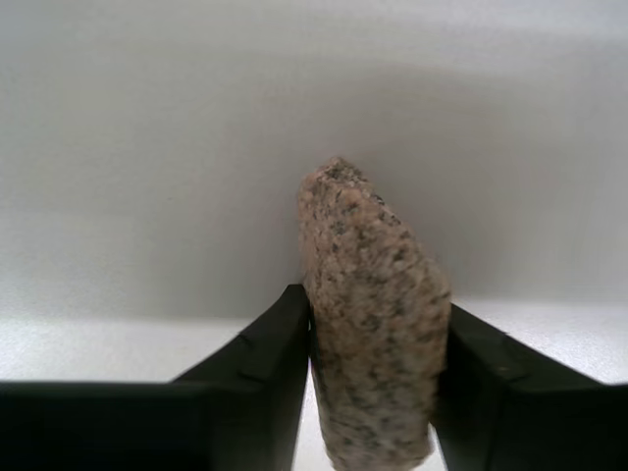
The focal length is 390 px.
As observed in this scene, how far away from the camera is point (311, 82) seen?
10.4 cm

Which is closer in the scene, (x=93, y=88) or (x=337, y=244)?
(x=337, y=244)

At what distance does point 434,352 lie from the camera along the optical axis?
0.241 feet

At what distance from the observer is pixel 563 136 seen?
0.348 feet

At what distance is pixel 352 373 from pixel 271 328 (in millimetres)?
19

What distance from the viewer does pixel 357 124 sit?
0.347ft

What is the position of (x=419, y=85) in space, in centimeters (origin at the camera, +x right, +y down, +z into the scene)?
(2.7, -4.1, 10.4)

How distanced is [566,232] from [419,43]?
0.224 feet

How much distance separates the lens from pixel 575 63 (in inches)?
4.04

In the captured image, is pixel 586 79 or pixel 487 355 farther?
pixel 586 79

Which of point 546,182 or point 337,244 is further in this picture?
point 546,182

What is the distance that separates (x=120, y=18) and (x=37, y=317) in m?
0.090

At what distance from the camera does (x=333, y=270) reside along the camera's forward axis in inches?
3.23

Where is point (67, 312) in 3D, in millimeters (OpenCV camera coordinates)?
(-77, 22, 117)

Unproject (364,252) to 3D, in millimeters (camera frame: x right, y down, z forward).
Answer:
(9, 3, 77)

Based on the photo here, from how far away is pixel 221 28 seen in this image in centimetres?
10.1

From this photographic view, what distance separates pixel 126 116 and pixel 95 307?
58mm

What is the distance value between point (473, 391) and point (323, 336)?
3.3 cm

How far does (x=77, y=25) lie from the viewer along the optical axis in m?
0.101

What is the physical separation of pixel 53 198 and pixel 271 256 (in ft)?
0.212

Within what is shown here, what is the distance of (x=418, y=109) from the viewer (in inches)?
4.13
